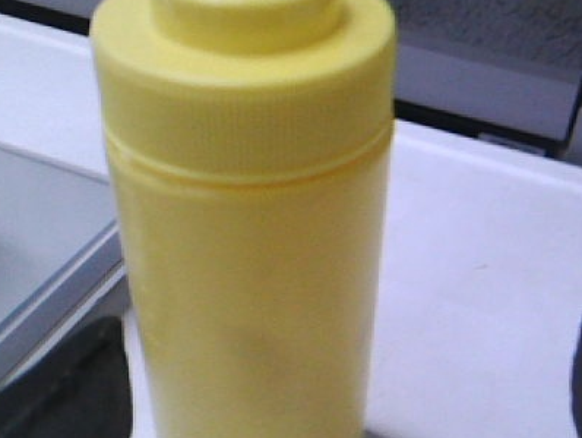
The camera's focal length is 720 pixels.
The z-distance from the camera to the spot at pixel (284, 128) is 0.132 metres.
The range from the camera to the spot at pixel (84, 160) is 0.394 metres.
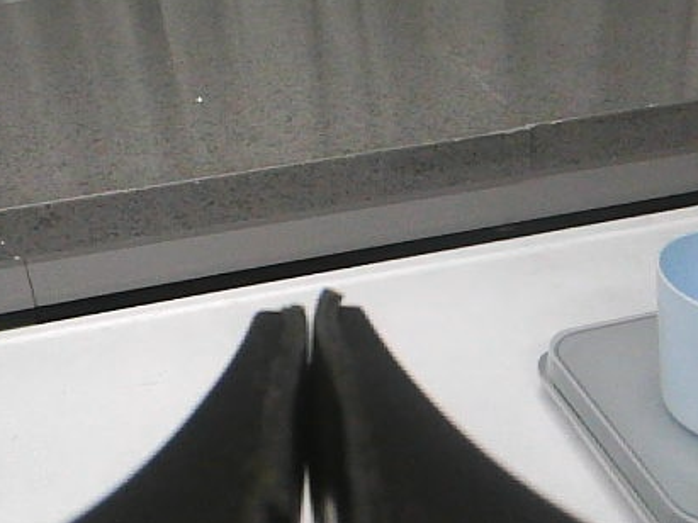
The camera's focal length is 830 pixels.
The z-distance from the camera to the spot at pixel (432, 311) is 0.591 metres.
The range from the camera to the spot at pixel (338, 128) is 0.633 metres.
